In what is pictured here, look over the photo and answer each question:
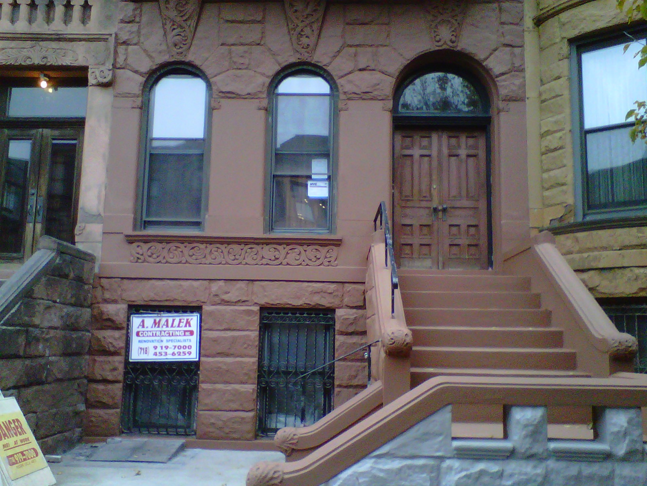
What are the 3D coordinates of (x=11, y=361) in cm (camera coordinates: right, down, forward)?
(-344, 130, 613)

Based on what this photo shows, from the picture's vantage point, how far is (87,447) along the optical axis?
733cm

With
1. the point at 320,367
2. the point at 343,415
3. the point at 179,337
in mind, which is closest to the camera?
the point at 343,415

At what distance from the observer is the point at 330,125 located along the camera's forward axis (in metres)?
8.68

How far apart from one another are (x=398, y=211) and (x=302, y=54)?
285 cm

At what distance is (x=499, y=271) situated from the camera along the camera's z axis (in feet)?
26.9

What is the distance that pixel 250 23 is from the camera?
8719mm

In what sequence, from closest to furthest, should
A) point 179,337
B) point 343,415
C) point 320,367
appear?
point 343,415 < point 320,367 < point 179,337

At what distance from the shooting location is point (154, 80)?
28.9ft

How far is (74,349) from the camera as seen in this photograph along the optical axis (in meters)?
7.51

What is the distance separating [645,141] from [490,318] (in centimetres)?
272

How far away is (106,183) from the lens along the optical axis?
8430 mm

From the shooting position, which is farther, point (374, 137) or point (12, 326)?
point (374, 137)

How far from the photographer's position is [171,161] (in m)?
8.71

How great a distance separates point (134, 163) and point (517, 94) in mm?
5931

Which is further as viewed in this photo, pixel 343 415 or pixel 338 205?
pixel 338 205

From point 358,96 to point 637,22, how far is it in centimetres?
399

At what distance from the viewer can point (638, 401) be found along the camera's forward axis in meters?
3.95

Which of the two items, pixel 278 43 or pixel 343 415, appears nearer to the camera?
pixel 343 415

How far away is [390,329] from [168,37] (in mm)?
6037

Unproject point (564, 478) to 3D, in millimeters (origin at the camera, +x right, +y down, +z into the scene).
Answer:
(1701, 1658, 3930)

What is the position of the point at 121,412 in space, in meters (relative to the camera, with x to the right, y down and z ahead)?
(-2.85, 2.39, 7.85)

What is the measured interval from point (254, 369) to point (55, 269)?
115 inches
